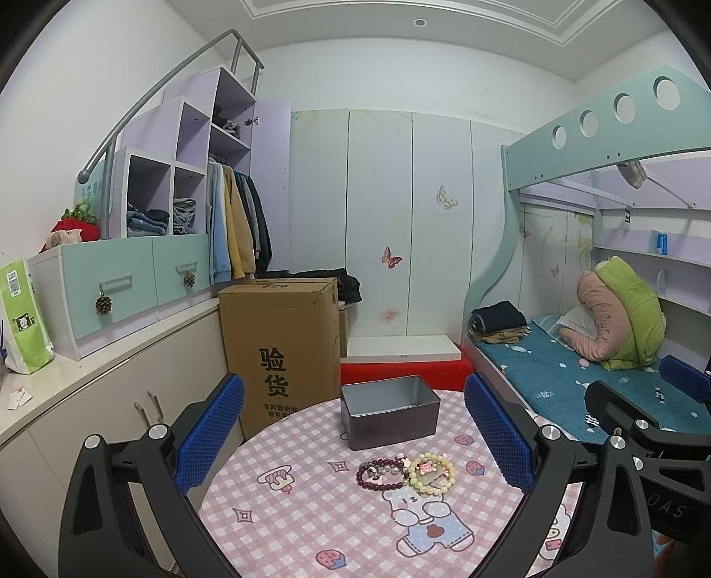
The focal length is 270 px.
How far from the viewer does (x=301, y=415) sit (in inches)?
18.28

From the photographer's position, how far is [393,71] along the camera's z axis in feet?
4.64

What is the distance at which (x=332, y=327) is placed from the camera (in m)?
1.10

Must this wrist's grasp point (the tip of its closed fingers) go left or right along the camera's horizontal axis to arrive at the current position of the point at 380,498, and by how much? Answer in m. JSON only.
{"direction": "right", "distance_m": 0.030}

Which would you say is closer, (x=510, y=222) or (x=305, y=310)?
(x=305, y=310)

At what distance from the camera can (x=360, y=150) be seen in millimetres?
1544

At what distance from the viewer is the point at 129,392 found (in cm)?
50.5

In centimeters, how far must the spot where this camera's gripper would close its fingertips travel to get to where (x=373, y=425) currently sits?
28.3

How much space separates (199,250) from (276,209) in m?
0.66

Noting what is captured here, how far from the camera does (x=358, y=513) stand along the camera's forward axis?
0.840 feet

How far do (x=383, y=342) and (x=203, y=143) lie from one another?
1.50 metres

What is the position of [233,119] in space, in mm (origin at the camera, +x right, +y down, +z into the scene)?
(-816, -1172, 1394)

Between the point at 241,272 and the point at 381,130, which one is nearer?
the point at 241,272

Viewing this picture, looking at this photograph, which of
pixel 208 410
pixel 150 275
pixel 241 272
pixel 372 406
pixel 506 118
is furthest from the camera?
pixel 506 118

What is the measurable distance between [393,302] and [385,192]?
27.13 inches

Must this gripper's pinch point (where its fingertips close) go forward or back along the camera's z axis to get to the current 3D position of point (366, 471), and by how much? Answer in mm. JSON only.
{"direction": "forward", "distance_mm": 201}

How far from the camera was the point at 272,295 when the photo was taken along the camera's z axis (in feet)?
3.19

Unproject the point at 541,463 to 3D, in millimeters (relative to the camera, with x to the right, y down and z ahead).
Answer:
(53, 47, 55)

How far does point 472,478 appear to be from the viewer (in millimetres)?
295

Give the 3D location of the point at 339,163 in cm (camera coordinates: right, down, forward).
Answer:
(-10.9, -83.7, 156.4)

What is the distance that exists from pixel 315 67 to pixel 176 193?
133.0 cm

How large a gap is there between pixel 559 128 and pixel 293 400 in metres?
1.77

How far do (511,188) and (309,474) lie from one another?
1826 millimetres

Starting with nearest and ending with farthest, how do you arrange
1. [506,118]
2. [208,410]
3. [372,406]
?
1. [208,410]
2. [372,406]
3. [506,118]

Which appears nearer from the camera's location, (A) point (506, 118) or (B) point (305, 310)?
(B) point (305, 310)

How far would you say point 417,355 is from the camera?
1.47 metres

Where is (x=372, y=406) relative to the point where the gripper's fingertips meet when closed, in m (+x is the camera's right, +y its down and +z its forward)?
(0.028, 0.161, 0.340)
